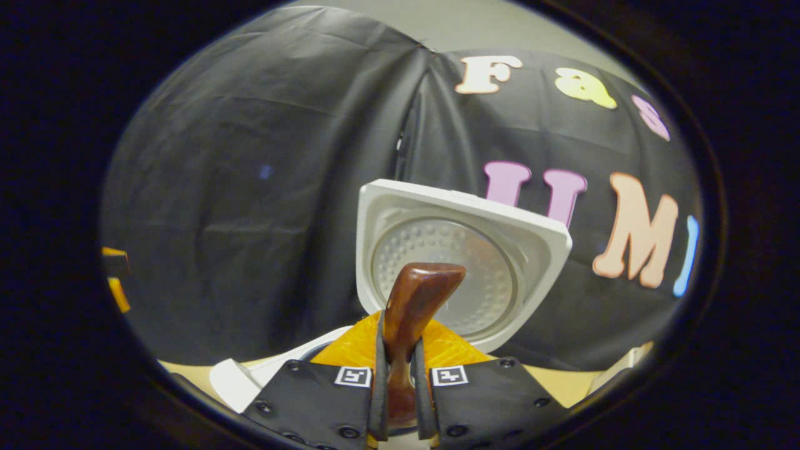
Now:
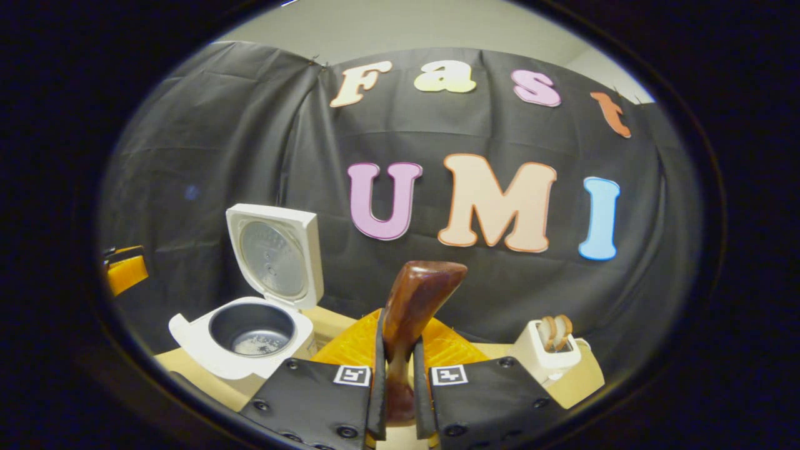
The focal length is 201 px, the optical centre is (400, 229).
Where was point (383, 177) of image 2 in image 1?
[535, 184]
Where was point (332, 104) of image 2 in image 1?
[459, 89]
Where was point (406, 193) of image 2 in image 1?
[567, 208]
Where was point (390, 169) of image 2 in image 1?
[547, 175]
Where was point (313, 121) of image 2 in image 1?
[437, 104]
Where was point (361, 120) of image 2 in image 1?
[504, 113]
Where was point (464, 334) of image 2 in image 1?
[563, 366]
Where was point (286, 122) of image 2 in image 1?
[405, 98]
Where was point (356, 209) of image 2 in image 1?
hidden
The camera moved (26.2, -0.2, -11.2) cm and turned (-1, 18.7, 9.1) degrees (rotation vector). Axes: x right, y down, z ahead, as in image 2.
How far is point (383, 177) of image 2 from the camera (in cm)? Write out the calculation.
Same point in image 1: (535, 184)
Lens distortion: too large to triangulate
Depth by eye ~ 67.4 cm
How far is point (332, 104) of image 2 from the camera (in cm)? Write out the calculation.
Same point in image 1: (459, 89)
Lens distortion: too large to triangulate
Depth by eye ~ 72.4 cm
